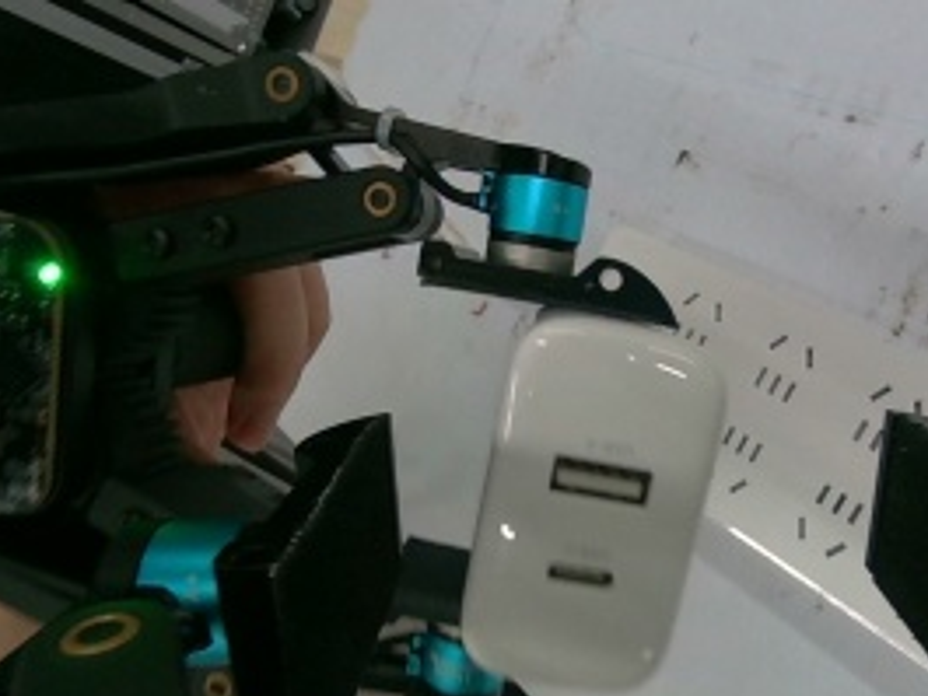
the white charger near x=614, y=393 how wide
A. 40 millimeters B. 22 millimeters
B
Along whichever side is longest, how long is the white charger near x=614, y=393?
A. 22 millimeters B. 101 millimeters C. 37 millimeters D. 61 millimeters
C
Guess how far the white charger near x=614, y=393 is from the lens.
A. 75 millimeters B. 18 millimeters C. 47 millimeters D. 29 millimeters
A
